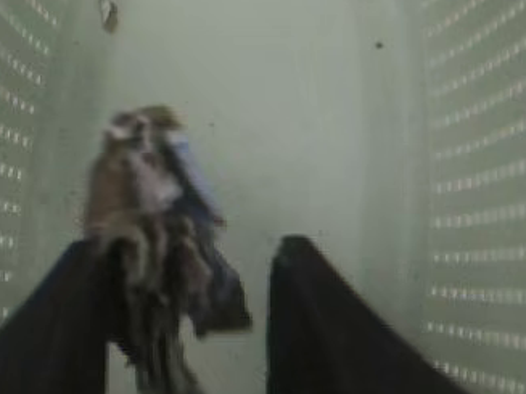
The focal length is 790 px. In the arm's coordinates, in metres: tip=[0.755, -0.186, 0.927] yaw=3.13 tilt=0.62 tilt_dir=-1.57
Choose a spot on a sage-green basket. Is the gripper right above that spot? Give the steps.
Sage-green basket: at (510, 63)
Going straight down, the gripper lands at: (182, 255)
Gap right in the picture ≈ 0.090 m
Gap up in the picture ≈ 0.051 m
Picture right, in the arm's axes = (cos(yaw), sin(yaw)) = (cos(3.13), sin(3.13)) = (-1.000, 0.012)
Picture up, in the arm's axes = (-sin(yaw), cos(yaw)) = (-0.012, -1.000)
Move = gap right * picture right + gap up * picture up = 0.090 * (-1.000, 0.012) + 0.051 * (-0.012, -1.000) = (-0.091, -0.050) m
Goal = tip + move = (0.755, -0.186) + (-0.091, -0.050) = (0.664, -0.236) m
Distance to move = sqrt((-0.091)^2 + (-0.050)^2) = 0.104 m
Lined up (within 0.02 m)? 0.104 >= 0.02, so no
